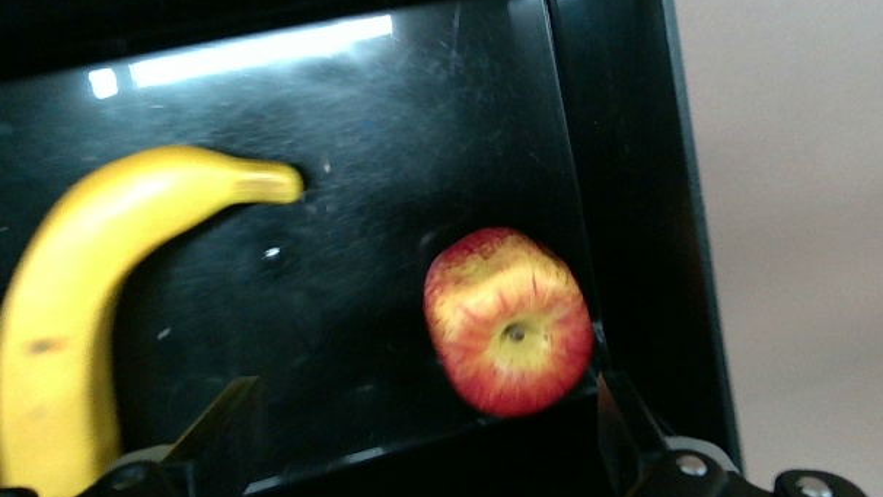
Prompt: Does the apple sit sideways between the curved yellow banana and the image's left edge?
Response: No

Prompt: Camera's-eye view: which sideways move, left or right, would risk hitting the curved yellow banana?
Response: Left

